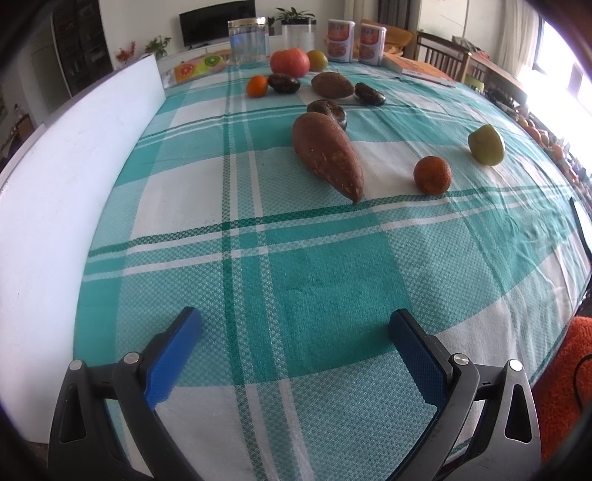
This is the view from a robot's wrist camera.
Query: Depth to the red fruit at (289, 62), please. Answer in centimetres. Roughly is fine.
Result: 29 centimetres
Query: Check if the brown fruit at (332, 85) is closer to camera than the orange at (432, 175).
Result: no
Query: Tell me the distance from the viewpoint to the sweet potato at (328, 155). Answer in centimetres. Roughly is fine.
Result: 14 centimetres
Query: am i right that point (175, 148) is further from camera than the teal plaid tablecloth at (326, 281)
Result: yes
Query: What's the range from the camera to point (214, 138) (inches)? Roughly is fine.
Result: 8 inches
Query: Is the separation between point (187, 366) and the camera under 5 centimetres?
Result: no
